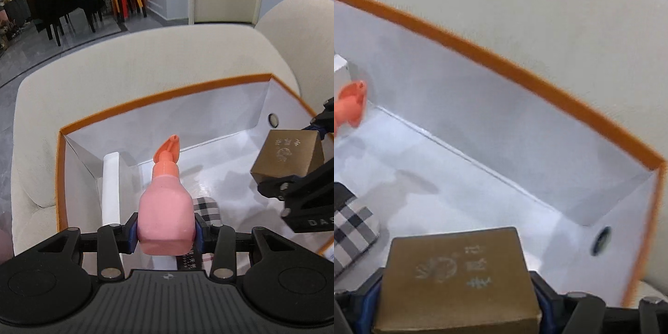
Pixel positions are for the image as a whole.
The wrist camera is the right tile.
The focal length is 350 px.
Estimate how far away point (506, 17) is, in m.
0.267
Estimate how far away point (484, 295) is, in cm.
10.8
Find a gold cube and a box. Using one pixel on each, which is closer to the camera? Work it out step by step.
Gold cube: at (459, 282), depth ≈ 11.4 cm
Box: at (508, 67), depth ≈ 19.6 cm
Compare the depths: 11.4 < 19.6
Answer: gold cube
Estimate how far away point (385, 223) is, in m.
0.253
